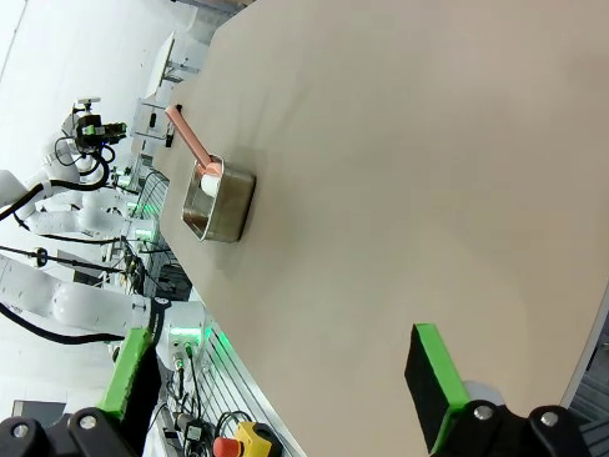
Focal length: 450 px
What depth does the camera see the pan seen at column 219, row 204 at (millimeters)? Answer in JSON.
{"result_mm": 621}

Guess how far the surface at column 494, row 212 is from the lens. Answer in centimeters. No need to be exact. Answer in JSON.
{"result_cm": 28}

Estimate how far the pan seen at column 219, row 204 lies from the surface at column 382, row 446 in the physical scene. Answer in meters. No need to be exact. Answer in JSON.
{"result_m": 0.41}

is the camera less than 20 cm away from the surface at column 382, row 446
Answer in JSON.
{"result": false}

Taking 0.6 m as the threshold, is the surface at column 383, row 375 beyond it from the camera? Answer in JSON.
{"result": false}

